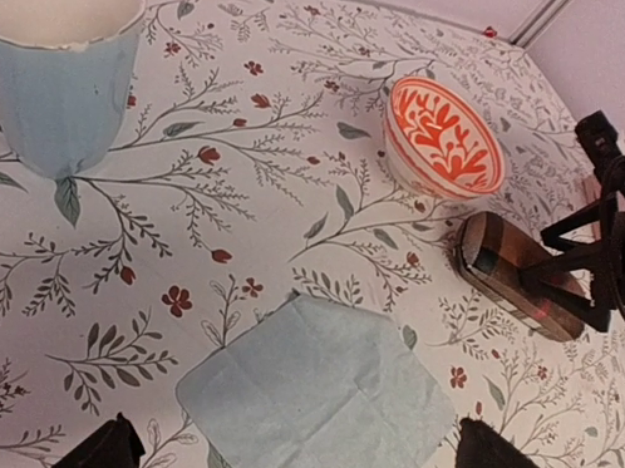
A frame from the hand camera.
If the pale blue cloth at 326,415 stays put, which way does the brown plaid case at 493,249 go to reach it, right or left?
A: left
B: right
A
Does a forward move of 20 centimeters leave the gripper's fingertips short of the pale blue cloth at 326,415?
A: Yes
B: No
B
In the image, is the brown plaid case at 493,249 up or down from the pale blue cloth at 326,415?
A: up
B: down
A
